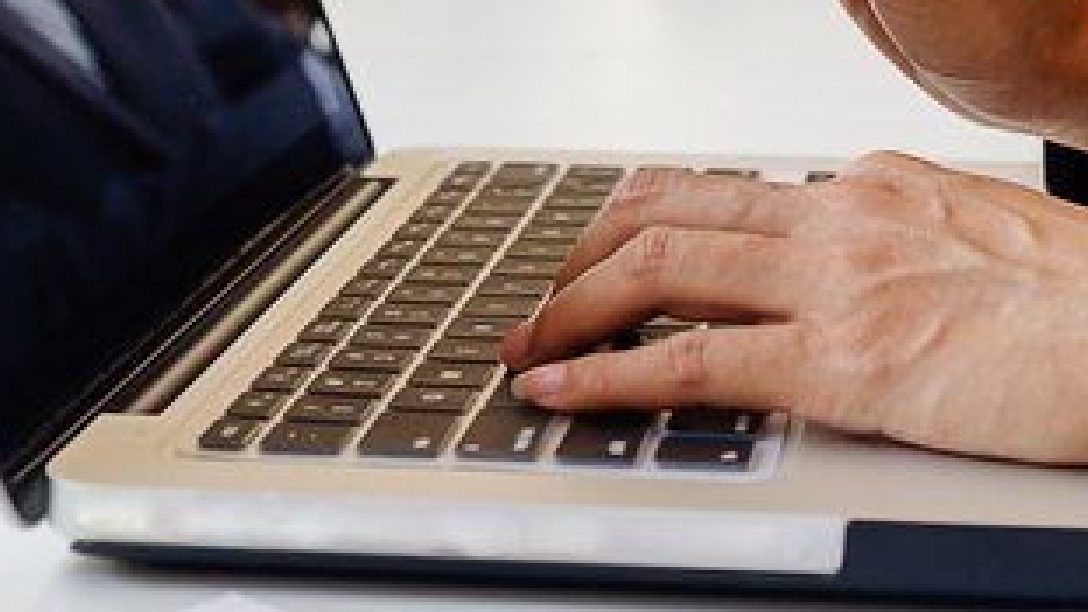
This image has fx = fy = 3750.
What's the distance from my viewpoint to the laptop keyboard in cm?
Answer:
73.5 cm.
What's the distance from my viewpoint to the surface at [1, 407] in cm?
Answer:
66.5 cm.
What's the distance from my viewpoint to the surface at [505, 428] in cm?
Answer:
68.5 cm.
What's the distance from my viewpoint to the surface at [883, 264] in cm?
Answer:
72.4 cm.
